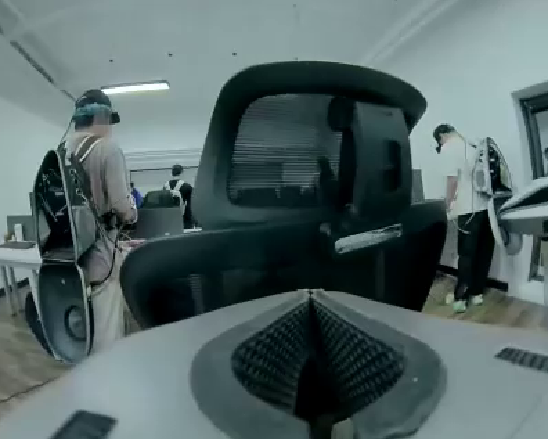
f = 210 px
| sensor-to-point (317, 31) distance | 2.33 m |
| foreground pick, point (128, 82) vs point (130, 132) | point (128, 82) |
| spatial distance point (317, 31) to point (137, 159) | 4.29 m |
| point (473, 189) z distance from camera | 1.06 m |
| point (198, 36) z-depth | 2.45 m |
